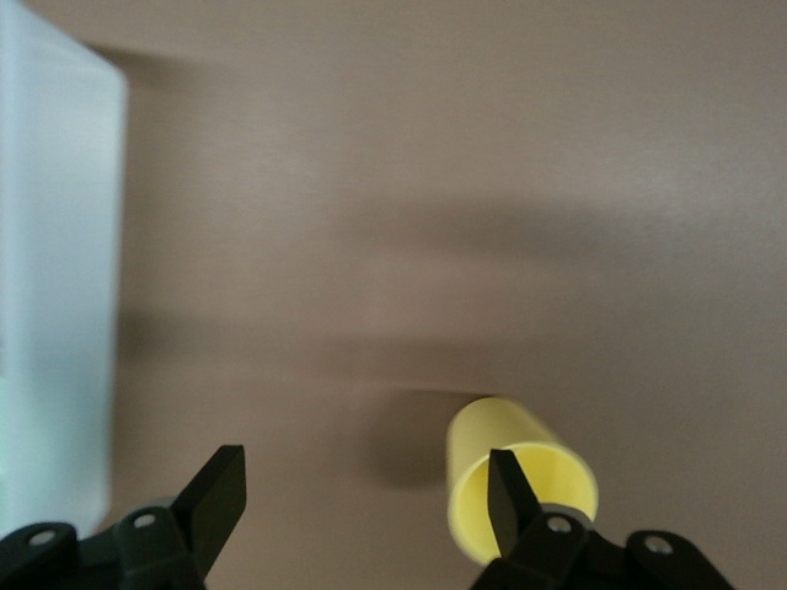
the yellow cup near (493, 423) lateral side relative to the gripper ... right
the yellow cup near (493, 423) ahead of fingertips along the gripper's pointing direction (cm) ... 11.1
